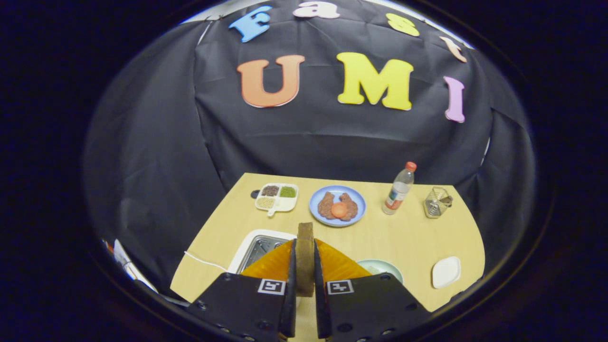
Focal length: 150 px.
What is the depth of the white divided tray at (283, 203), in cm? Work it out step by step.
Real size: about 15.9 cm
Opposite edges: (255, 199), (296, 199)
Apparent size = 296 - 255 = 41 px
Depth = focal length * real size / apparent size = 150 * 15.9 / 41 = 58.2 cm
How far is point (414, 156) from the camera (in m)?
0.681
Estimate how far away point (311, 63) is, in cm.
50.4
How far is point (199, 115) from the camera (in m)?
0.619
